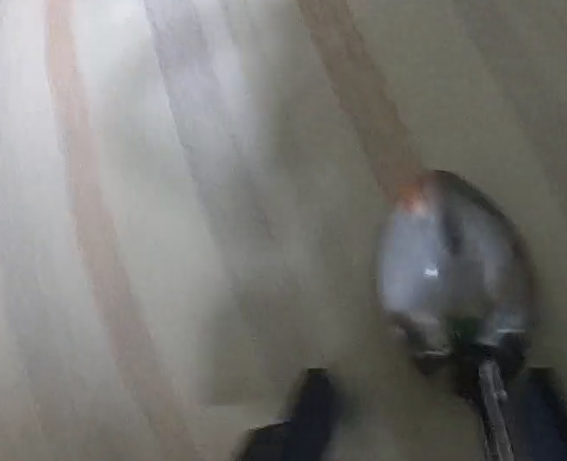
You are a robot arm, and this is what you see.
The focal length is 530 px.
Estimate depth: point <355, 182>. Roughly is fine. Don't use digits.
fourteen centimetres

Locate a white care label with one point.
can't see any white care label

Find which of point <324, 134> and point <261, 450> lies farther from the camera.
point <324, 134>

